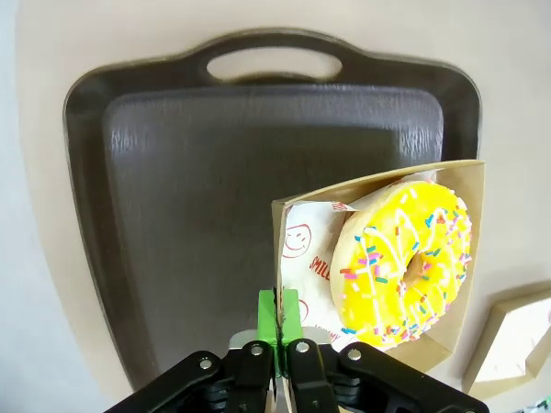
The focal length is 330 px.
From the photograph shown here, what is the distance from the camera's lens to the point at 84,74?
0.186m

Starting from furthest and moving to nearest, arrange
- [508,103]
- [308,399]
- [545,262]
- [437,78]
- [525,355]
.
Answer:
[525,355] > [545,262] > [508,103] > [437,78] > [308,399]

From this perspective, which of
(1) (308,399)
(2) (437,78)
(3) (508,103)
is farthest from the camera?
(3) (508,103)

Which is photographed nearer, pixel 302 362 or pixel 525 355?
pixel 302 362

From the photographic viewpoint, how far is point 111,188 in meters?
0.232

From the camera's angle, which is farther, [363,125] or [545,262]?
[545,262]

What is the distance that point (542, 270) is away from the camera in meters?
0.276

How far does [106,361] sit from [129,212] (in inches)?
7.16

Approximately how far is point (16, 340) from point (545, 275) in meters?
0.621

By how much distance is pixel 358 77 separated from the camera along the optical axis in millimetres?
204

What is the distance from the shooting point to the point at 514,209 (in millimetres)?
251

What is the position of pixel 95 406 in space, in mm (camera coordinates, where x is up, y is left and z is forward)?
(-253, 227, 324)

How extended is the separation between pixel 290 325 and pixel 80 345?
11.45 inches

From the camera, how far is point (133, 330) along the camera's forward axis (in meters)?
0.270

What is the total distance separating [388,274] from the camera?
153 millimetres

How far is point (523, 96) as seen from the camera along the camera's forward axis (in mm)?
218

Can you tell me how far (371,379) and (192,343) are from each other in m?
0.233

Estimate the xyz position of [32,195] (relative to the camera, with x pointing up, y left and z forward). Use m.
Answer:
(0.010, 0.210, 0.234)

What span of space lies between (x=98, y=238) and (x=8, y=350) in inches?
10.65

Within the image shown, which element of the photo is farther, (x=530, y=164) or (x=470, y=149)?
(x=530, y=164)

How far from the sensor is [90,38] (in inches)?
7.76

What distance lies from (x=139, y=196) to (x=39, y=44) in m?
0.154

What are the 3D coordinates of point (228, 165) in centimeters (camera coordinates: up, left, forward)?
(2.9, 3.3, 22.9)
